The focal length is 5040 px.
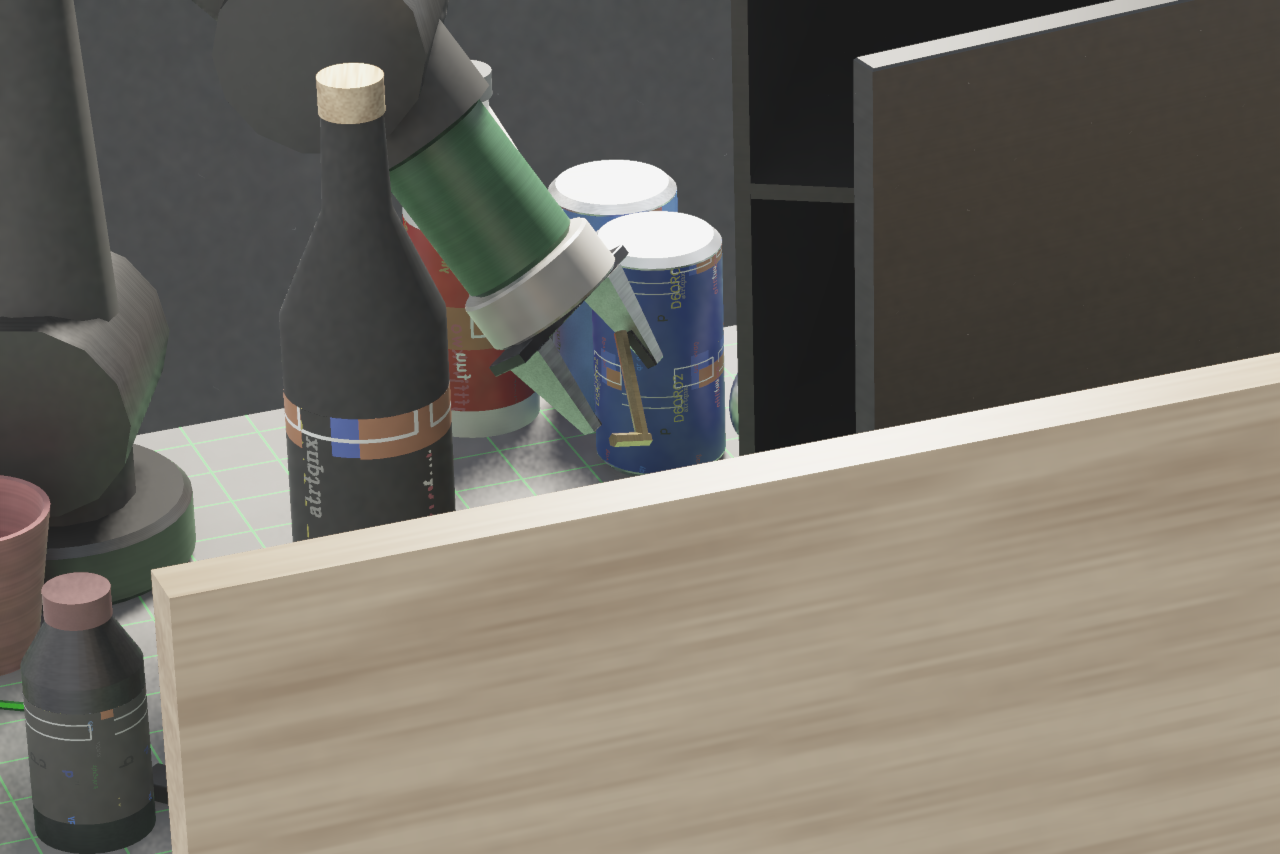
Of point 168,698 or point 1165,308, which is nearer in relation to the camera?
point 168,698

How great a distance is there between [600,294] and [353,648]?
912mm

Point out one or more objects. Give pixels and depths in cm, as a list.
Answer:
- bottle (363, 339): 225.1 cm
- hex key (632, 397): 241.8 cm

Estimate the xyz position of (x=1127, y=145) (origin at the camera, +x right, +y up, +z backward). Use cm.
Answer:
(18.2, 10.5, -188.2)

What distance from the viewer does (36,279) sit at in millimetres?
2377

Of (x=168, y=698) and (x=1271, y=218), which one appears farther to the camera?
(x=1271, y=218)

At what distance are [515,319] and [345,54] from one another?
6.03 inches

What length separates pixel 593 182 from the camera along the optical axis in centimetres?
257.6

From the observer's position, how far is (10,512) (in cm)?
239.3

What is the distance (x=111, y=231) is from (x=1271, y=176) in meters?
1.142

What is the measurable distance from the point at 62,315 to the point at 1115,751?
2.863ft

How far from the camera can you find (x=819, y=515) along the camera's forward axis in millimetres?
1567

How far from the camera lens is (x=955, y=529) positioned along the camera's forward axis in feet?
5.209

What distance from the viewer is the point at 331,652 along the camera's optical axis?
1523 millimetres

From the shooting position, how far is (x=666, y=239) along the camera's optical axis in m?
2.508

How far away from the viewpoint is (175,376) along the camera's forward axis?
117.16 inches

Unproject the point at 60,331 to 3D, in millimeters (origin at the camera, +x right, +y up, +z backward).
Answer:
(-273, 45, -2378)
